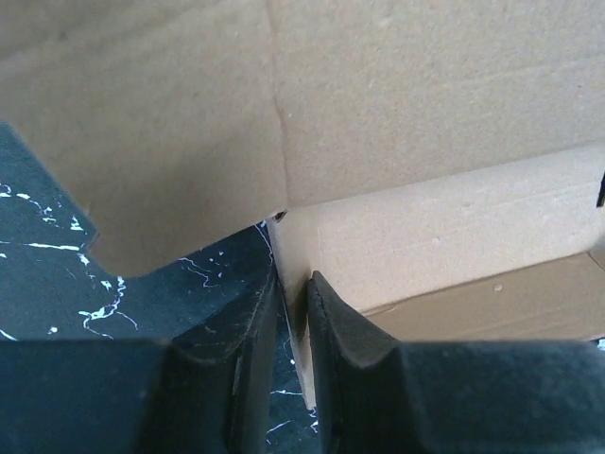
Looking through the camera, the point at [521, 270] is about 200 mm away.
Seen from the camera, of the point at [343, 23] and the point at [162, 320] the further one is the point at [162, 320].
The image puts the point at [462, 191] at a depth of 164 mm.
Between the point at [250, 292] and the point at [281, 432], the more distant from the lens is the point at [281, 432].
